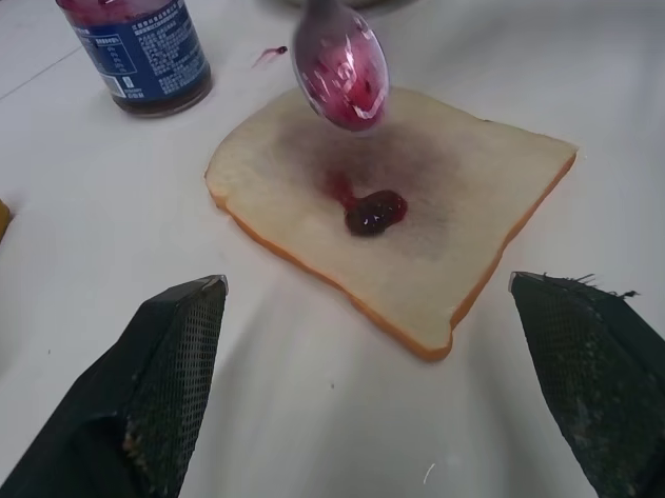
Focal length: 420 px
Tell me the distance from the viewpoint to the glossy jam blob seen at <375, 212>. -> 15.7cm
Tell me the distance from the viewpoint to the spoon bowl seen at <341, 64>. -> 12.6cm
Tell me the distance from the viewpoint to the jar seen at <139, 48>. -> 19.8cm
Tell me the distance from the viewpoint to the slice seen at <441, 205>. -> 15.7cm
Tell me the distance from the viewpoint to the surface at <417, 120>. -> 18.8cm
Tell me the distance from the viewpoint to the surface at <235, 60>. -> 26.0cm
